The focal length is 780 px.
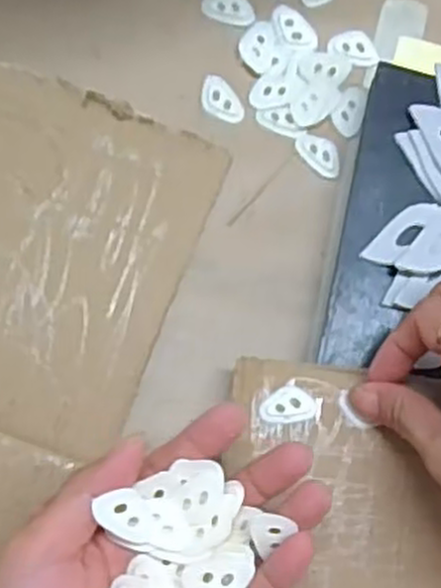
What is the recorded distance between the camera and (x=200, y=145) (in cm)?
39.4

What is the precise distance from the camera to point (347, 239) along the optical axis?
0.37 m

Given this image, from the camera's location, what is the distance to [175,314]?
37.7 cm

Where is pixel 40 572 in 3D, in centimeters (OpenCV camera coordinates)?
(-6.0, 9.3, 25.4)

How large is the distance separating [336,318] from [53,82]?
0.18 m

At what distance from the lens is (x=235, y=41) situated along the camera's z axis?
407 millimetres

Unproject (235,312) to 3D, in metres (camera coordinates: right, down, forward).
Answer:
(0.008, 0.010, 0.378)

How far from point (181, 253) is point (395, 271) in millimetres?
102

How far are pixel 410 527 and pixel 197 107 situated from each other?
8.88 inches

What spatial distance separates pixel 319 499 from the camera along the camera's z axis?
28.2cm

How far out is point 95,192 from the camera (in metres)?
0.39

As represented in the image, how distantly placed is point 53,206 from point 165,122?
0.07 metres

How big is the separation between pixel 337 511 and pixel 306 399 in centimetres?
5.2

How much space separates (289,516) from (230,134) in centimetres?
19.8

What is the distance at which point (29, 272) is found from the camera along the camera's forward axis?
1.225ft

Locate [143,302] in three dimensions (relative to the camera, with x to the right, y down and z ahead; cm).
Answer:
(-3.6, 0.6, 37.5)

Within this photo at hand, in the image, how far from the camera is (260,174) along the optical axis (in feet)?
1.29

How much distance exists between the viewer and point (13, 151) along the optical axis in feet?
1.28
